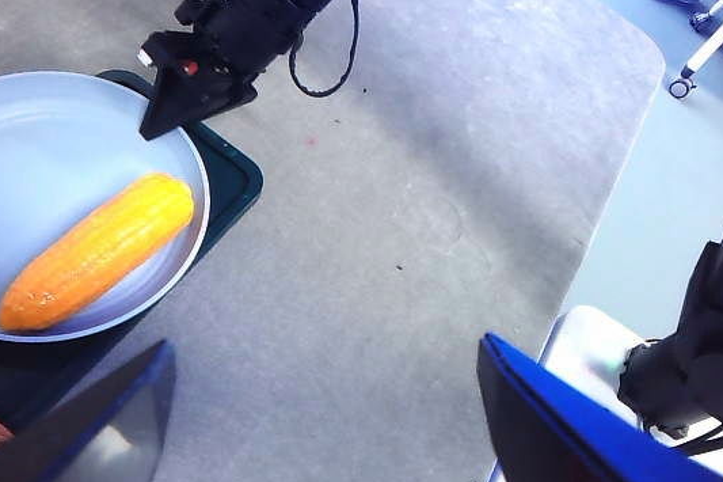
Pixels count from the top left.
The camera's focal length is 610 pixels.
Edge to edge, the orange-yellow corn spans 46 mm.
Measured along its longest side, the orange-yellow corn is about 146 mm.
Depth-wise, of the black tray and the orange-yellow corn, the nearer is the orange-yellow corn.
